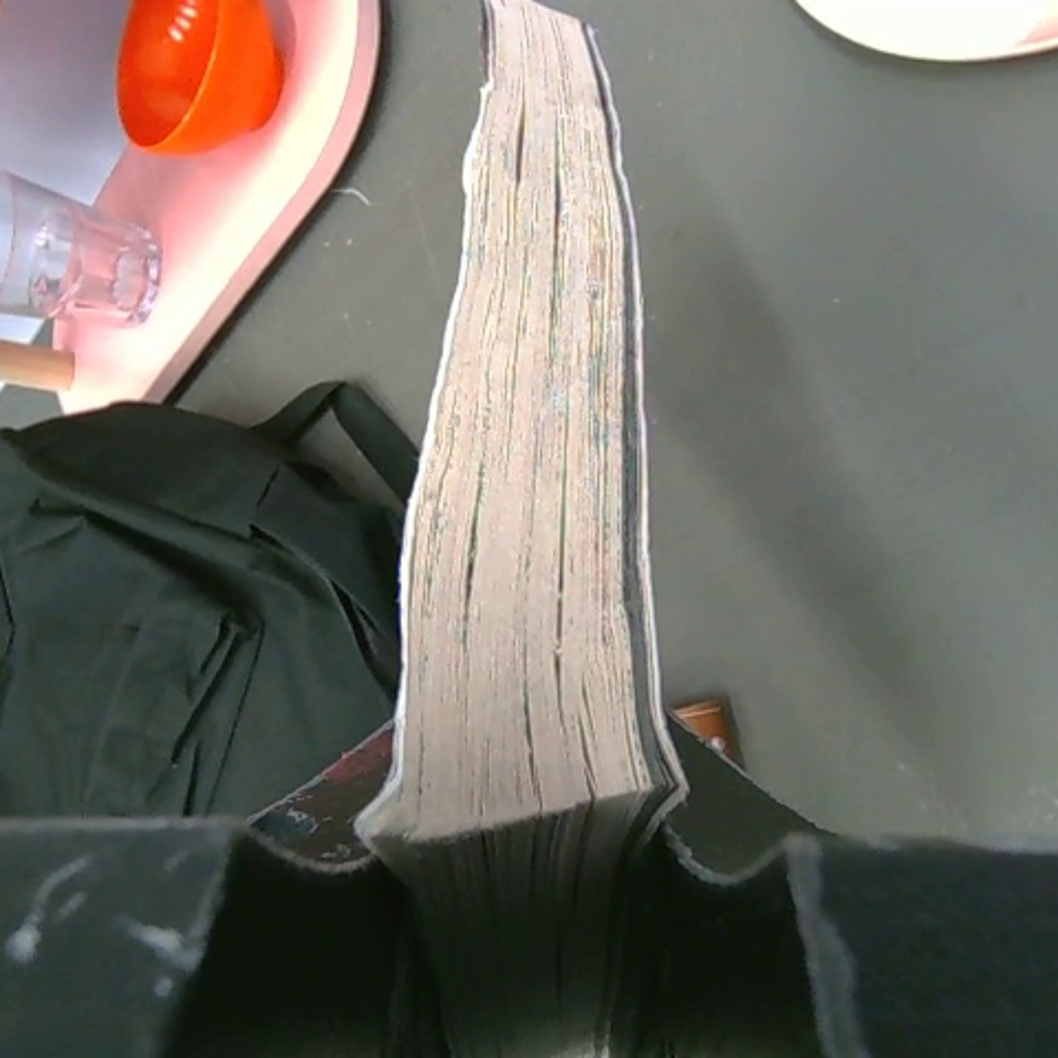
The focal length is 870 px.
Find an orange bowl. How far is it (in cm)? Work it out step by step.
Location: (188, 45)
Opposite edges: (117, 77), (283, 77)
Span in the image = 283 − 117 = 166 px
Actual span ≈ 9.6 cm
Depth = focal length × actual span ÷ span in the image = 870 × 9.6 ÷ 166 = 50.3 cm
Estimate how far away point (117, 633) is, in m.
0.458
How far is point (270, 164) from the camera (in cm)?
49.5
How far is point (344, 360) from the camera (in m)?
0.479
